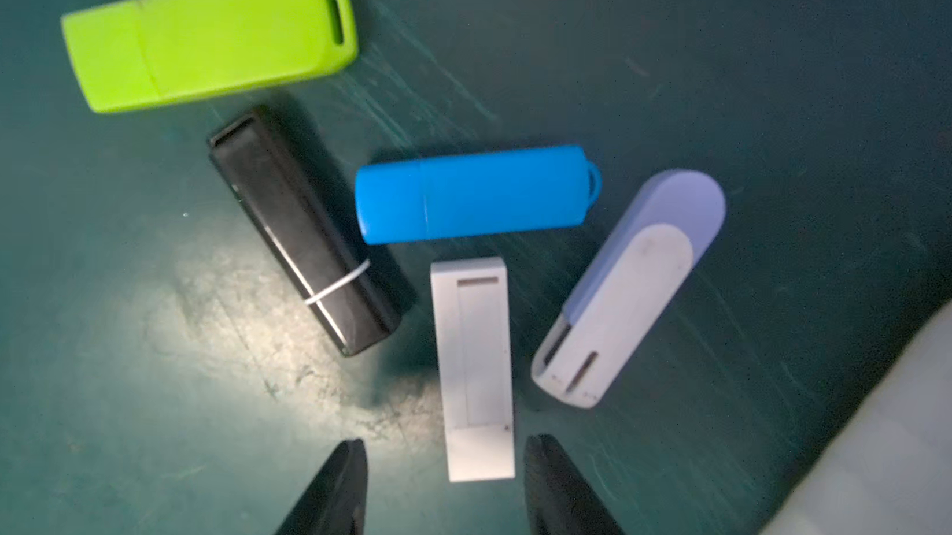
hand move to the white usb flash drive @ (465,282) = Right 0.01 m, up 0.04 m and forward 0.02 m.
